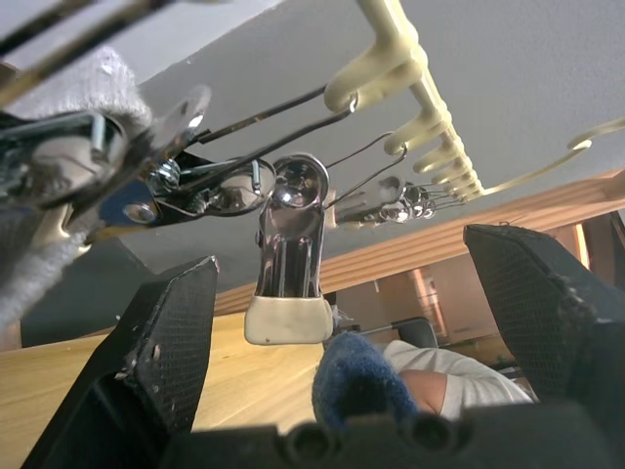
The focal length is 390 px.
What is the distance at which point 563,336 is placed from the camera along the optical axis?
2.71 inches

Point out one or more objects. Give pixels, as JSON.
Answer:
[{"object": "clip", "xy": [290, 256]}]

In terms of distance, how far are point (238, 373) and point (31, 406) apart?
0.19m

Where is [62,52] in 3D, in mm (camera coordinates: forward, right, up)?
(97, -64, 45)

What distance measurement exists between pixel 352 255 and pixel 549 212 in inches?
9.75

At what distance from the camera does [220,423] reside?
1.131 ft

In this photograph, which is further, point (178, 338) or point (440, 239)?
point (440, 239)

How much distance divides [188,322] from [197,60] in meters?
0.60

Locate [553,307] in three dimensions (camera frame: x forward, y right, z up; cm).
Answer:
(7.1, 4.4, -1.4)

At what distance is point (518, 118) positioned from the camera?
52.2cm

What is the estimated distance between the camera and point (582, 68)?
44.9 centimetres

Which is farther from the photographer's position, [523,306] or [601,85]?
[601,85]

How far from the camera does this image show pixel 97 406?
0.06 m

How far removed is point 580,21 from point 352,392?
1.618ft

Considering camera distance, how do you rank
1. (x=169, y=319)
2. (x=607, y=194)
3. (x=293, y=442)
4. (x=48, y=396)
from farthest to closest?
(x=607, y=194), (x=48, y=396), (x=169, y=319), (x=293, y=442)

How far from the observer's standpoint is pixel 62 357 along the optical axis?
0.776 ft

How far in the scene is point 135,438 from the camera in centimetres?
6.7

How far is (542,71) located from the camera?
0.47m
